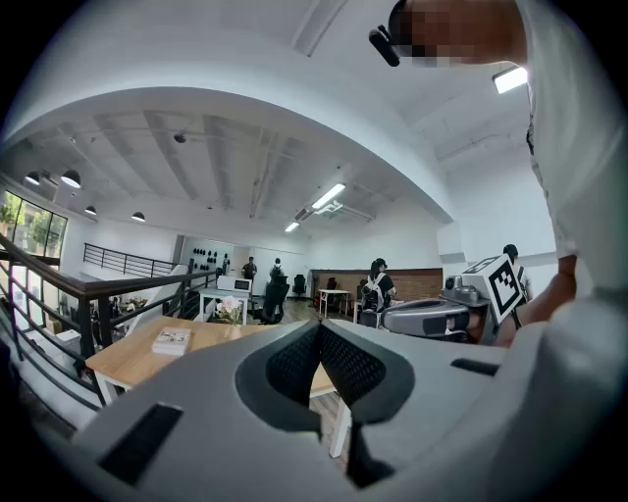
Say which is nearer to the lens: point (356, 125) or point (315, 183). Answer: point (356, 125)
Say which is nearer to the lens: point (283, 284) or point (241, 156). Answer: point (283, 284)
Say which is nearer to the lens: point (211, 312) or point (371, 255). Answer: point (211, 312)
